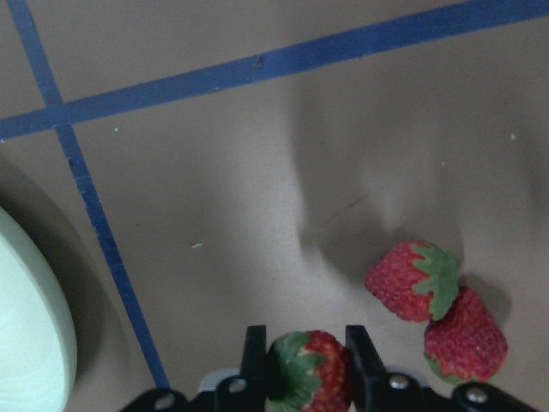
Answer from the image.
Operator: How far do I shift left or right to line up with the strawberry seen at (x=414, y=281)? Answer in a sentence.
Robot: With respect to the gripper tips, the lateral displacement of the strawberry seen at (x=414, y=281) is 0.039 meters right.
